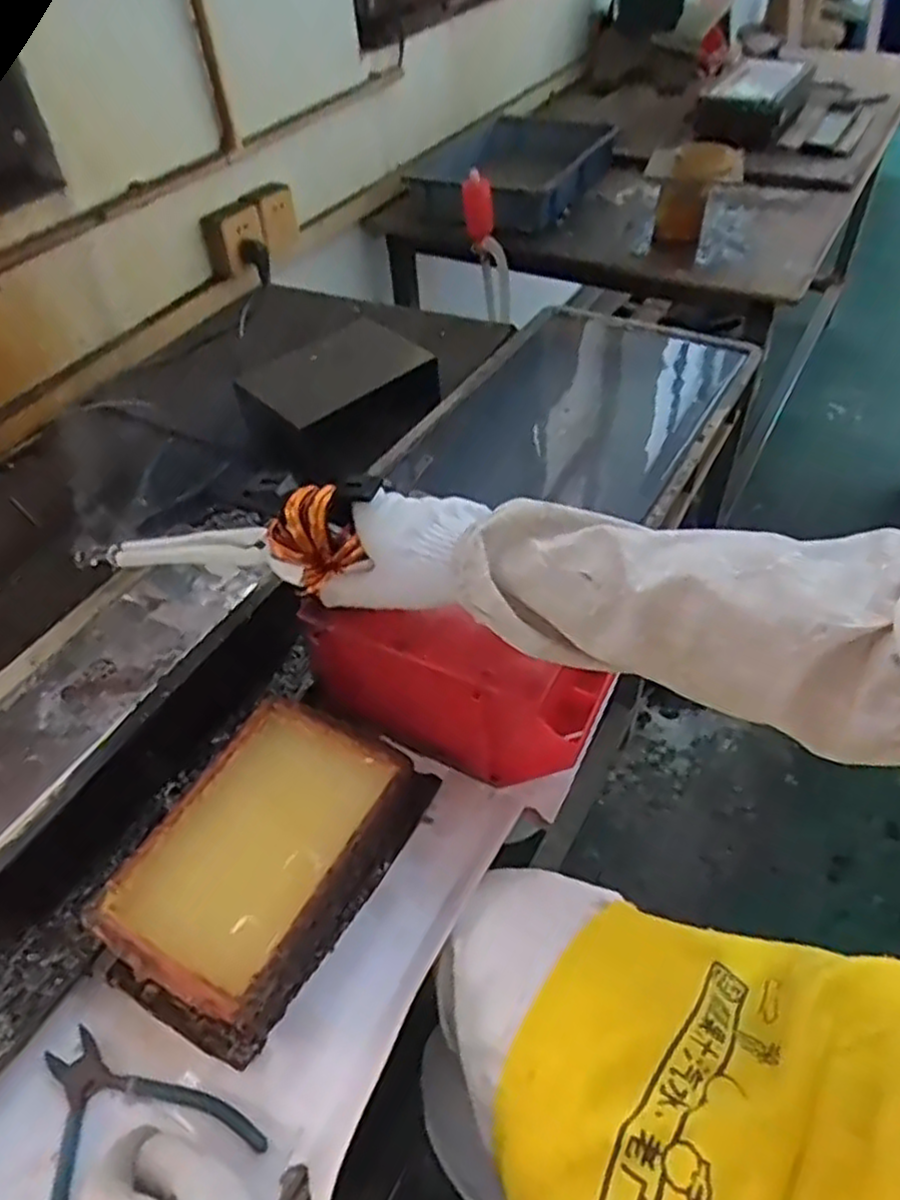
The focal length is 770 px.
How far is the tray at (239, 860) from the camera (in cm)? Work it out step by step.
Opposite edges: (353, 727), (150, 1013)
Real size: about 24.8 cm
Size in pixels = sqrt((353 - 150)^2 + (1013 - 727)^2) = 351 px
Distance from the camera = focal length * real size / size in pixels = 770 * 24.8 / 351 = 54.4 cm
